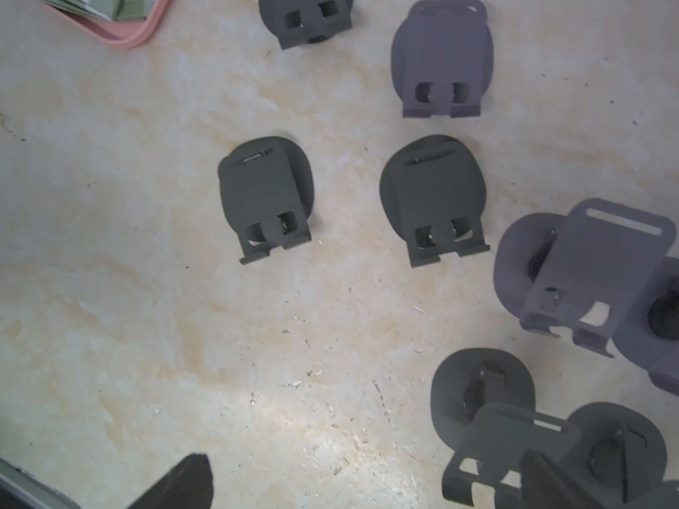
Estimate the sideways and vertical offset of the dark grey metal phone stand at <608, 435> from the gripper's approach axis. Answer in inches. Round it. right by 7 inches; down by 5 inches
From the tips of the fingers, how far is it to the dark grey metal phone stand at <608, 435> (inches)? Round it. 10 inches
